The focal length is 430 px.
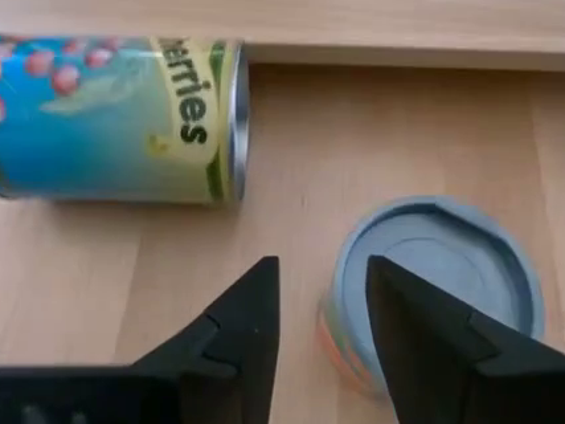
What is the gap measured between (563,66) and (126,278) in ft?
0.707

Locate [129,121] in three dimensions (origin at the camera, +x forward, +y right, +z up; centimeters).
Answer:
(15.0, -5.3, 3.1)

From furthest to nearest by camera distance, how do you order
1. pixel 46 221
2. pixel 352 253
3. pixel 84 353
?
pixel 46 221
pixel 84 353
pixel 352 253

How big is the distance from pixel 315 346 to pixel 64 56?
14.6 cm

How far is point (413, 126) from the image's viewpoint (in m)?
0.222

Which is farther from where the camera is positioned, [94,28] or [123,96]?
[94,28]

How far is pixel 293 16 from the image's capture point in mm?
191

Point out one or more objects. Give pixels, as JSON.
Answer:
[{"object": "upright orange can", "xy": [437, 280]}]

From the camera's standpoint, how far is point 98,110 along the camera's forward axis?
5.88 inches

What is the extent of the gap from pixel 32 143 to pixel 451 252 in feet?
0.487

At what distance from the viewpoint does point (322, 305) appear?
0.609ft

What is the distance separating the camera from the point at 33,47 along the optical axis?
0.157 metres

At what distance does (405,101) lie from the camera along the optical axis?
0.228 metres

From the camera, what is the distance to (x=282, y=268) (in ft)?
0.631

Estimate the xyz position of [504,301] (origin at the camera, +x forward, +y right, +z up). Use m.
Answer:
(0.133, 0.069, -0.028)

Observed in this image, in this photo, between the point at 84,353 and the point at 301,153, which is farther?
the point at 301,153

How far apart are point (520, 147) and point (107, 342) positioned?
0.215 metres

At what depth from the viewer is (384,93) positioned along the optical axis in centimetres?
23.0
